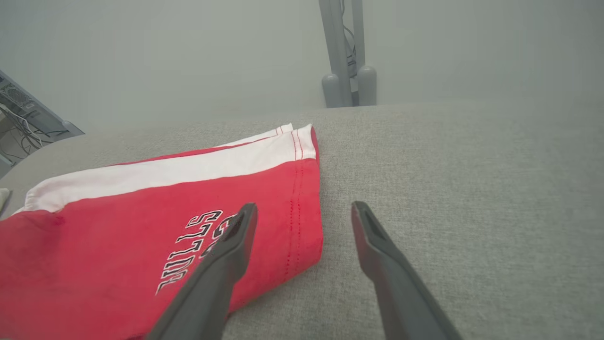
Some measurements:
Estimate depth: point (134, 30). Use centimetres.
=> 50.1 centimetres from the camera.
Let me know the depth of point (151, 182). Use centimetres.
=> About 20.3 centimetres.
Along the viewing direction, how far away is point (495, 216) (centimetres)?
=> That's 12.6 centimetres.
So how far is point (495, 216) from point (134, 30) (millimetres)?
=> Just about 708 millimetres.
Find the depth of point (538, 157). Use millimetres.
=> Around 141 millimetres.
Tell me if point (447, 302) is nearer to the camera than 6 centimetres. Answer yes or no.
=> No
